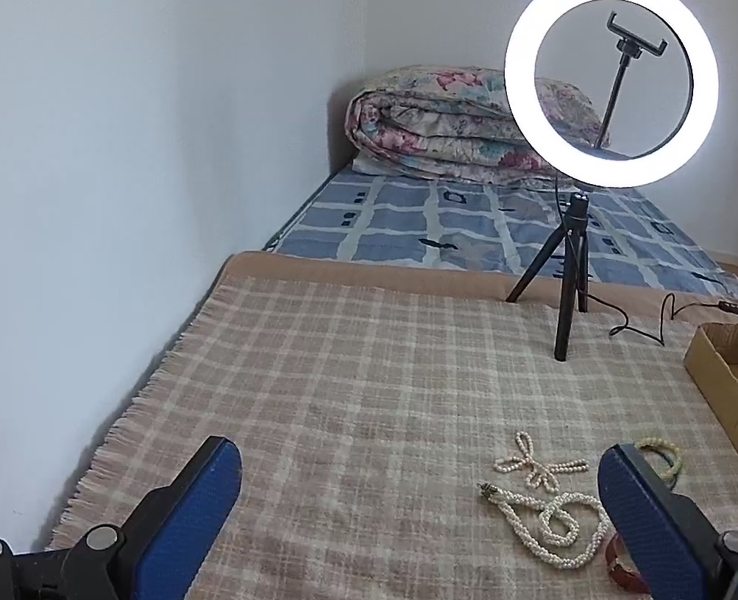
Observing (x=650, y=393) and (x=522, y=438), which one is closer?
(x=522, y=438)

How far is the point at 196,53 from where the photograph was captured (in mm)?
488

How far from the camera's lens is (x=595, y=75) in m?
1.412

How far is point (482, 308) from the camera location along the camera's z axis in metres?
0.612

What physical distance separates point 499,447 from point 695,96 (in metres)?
0.447

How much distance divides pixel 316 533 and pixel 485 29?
1663 mm

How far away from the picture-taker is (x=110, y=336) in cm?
41.9

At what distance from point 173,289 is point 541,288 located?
1.734 feet

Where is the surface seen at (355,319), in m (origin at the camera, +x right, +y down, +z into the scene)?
(-0.017, 0.025, 0.581)

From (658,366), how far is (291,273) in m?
0.538

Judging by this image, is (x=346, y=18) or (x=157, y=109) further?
(x=346, y=18)

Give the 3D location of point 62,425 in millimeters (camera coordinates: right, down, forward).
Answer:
(-289, 111, 340)

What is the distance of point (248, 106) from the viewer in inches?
26.73

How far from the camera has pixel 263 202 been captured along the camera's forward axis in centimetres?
81.9

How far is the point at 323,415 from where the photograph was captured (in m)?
0.432

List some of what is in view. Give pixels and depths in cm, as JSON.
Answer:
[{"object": "plaid blanket", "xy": [338, 414], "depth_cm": 43.5}]

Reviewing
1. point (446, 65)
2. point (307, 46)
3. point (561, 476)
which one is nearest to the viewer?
point (561, 476)

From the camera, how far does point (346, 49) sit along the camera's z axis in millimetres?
1224
